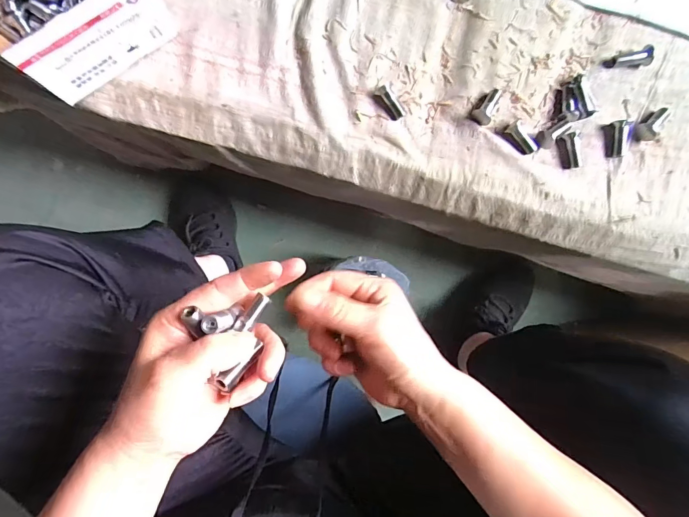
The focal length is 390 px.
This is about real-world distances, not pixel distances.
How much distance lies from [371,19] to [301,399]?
0.433 metres

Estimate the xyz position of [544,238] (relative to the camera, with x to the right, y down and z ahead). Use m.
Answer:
(0.215, -0.021, 0.418)

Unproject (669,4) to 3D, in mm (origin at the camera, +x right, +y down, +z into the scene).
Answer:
(331, -259, 396)

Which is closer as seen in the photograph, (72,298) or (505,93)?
(72,298)

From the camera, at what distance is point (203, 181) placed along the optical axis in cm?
66.8

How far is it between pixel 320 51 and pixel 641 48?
32.8 cm

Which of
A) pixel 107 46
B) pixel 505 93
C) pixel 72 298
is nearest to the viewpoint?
pixel 72 298

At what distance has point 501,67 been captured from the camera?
0.393m

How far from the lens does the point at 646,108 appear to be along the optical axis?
0.398 meters

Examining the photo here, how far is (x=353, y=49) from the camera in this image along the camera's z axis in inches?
15.29

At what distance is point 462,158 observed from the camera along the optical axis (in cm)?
38.7

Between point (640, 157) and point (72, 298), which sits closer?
point (72, 298)

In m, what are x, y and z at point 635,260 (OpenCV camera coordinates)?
(0.311, 0.002, 0.416)

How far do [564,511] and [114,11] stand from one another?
1.585ft

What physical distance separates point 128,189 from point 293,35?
443mm

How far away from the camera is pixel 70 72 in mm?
340

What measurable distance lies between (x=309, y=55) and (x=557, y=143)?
264 mm

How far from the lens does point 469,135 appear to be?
38.9cm

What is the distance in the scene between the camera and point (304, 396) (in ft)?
1.588

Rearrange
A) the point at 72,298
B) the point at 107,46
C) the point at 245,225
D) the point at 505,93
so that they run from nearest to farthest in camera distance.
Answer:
the point at 72,298 → the point at 107,46 → the point at 505,93 → the point at 245,225

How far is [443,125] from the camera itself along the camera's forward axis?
0.390 metres

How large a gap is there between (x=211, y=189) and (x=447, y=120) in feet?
1.437

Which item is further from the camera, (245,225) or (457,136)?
(245,225)
